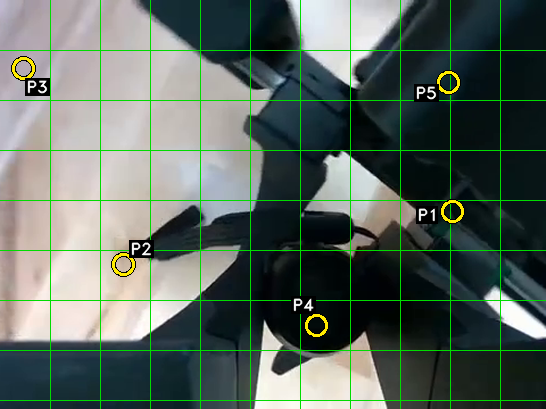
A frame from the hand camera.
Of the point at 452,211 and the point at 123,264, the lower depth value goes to the point at 452,211.
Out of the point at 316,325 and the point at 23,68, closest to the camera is the point at 316,325.
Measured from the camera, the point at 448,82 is 66 mm away.
